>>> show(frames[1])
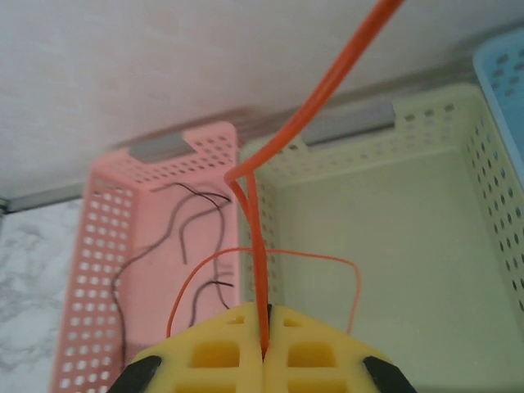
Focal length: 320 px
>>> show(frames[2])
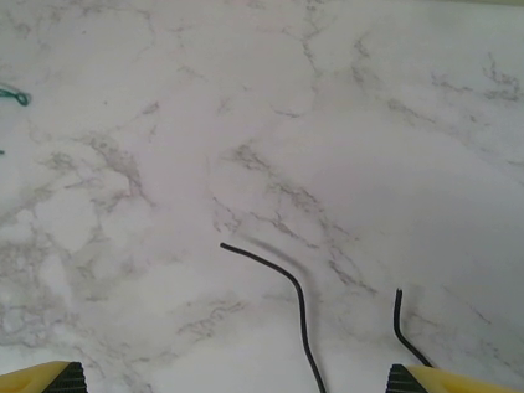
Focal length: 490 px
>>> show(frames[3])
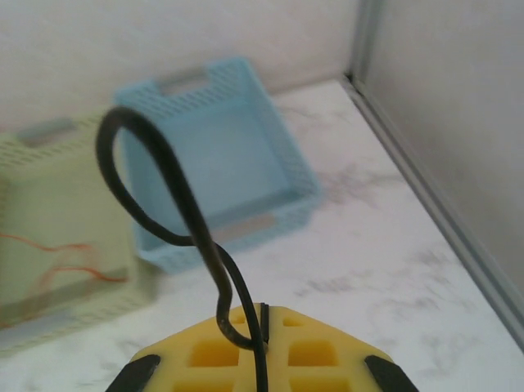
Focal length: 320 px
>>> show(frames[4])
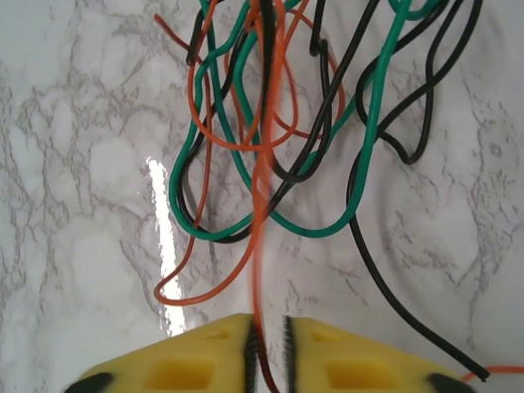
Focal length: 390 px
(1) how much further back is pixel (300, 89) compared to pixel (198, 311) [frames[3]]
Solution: approximately 0.220 metres
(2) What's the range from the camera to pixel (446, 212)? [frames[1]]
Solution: approximately 0.293 metres
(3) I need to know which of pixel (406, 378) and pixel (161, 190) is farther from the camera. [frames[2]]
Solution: pixel (161, 190)
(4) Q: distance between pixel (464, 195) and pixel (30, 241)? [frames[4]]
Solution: approximately 0.180 metres
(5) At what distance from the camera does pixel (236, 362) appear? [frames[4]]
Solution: approximately 0.069 metres
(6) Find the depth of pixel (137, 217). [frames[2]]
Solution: approximately 0.319 metres
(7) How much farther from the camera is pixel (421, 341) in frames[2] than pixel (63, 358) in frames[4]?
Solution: 0.081 metres
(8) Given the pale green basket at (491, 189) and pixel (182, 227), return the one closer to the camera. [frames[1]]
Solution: the pale green basket at (491, 189)
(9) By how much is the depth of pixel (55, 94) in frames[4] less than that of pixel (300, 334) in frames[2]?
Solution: 0.074 metres
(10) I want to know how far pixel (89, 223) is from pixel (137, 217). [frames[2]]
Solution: approximately 0.037 metres
